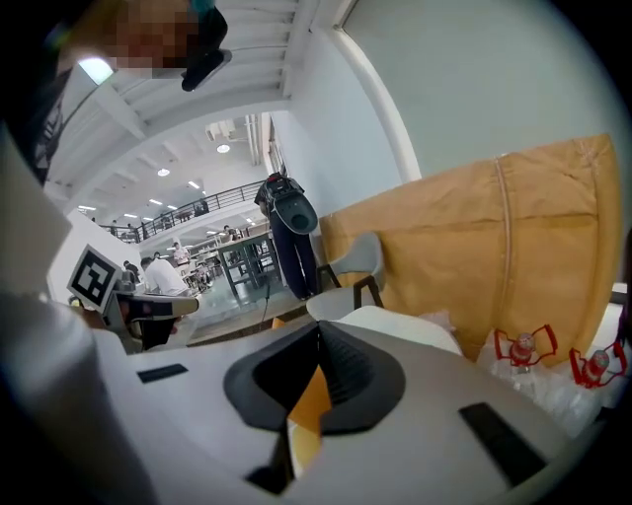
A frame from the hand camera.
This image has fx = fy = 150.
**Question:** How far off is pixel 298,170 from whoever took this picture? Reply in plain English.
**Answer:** The depth is 2.01 meters.

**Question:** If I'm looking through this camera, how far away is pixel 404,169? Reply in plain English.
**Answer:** 0.66 meters.

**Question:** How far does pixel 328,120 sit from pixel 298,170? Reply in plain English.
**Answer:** Best guess: 1.08 meters.

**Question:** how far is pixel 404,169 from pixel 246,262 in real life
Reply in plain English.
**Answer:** Around 2.07 meters.

